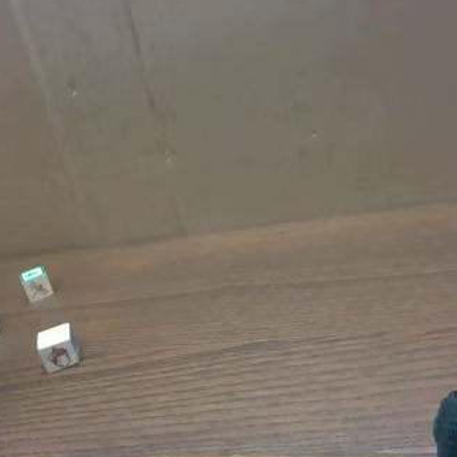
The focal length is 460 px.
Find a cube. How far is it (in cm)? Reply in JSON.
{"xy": [57, 345], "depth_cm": 41.7}
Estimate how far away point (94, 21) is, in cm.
54.2
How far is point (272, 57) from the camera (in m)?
0.534
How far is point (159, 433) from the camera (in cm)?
33.3
